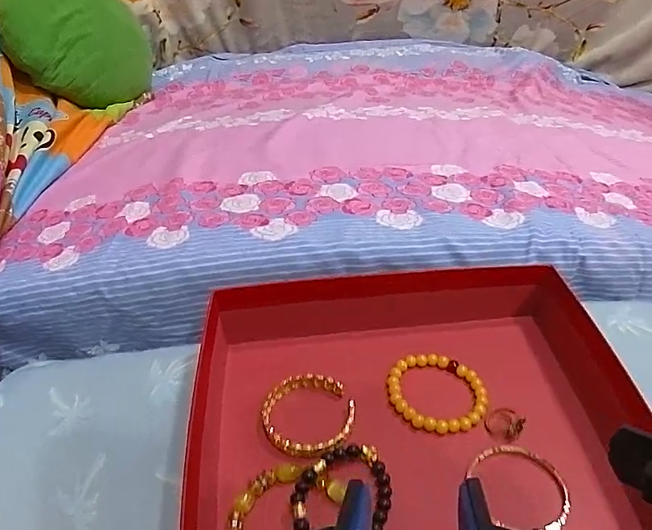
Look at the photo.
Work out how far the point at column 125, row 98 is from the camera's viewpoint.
77.6 cm
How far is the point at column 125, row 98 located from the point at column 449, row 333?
70.6 cm
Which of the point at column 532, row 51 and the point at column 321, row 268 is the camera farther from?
the point at column 532, row 51
